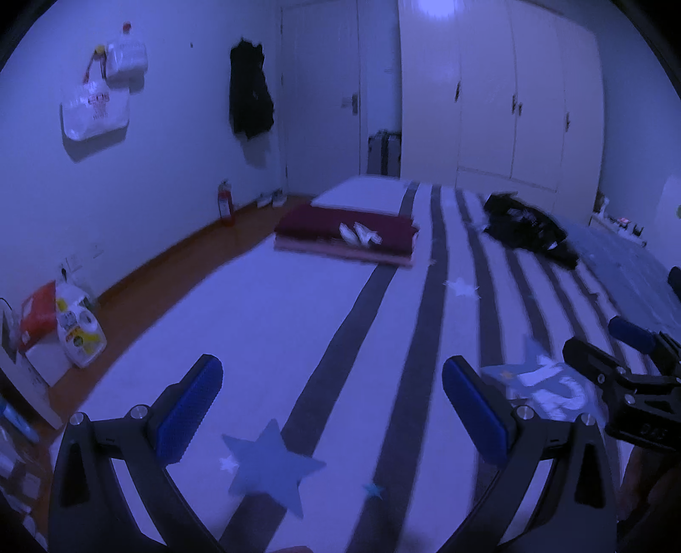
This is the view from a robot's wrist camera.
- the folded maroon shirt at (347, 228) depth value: 1.8ft
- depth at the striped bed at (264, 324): 1.2ft
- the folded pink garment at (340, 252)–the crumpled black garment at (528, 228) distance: 1.7ft
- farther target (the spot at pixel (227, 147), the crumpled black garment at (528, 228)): The spot at pixel (227, 147)
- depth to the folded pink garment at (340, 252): 1.8ft
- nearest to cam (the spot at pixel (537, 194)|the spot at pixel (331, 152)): The spot at pixel (537, 194)
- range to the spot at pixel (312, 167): 7.7ft
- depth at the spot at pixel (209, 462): 0.6ft
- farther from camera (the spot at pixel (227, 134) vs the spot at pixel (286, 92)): The spot at pixel (286, 92)
